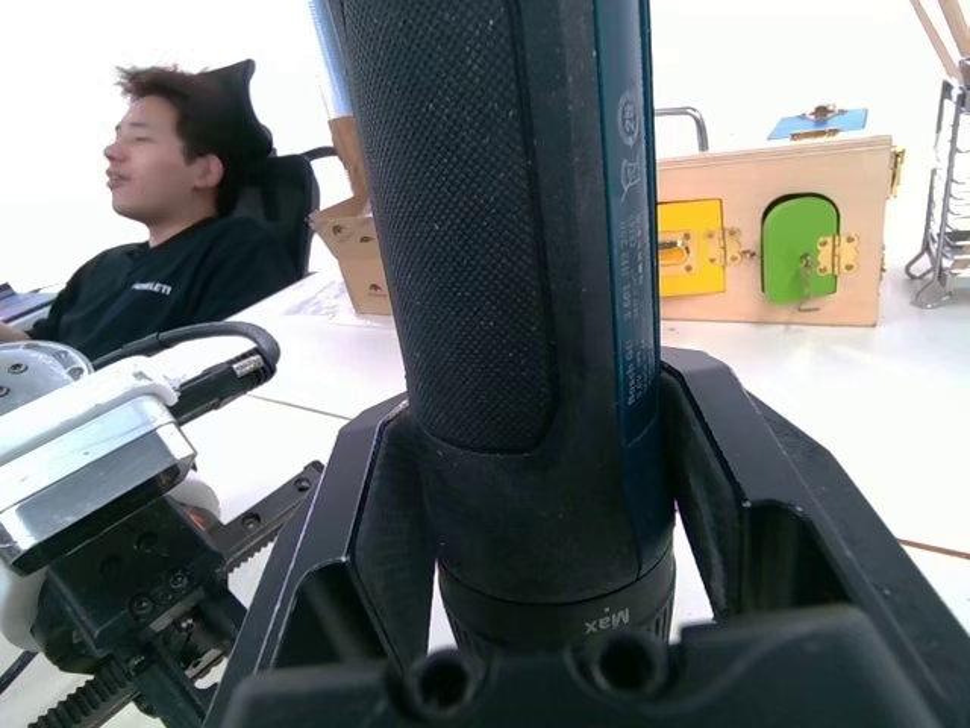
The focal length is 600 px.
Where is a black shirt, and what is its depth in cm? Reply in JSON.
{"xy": [137, 291], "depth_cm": 98.7}
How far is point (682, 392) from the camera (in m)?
0.076
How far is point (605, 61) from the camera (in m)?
0.060
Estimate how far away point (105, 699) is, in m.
0.158
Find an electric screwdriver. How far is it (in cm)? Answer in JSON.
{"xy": [503, 112], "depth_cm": 5.8}
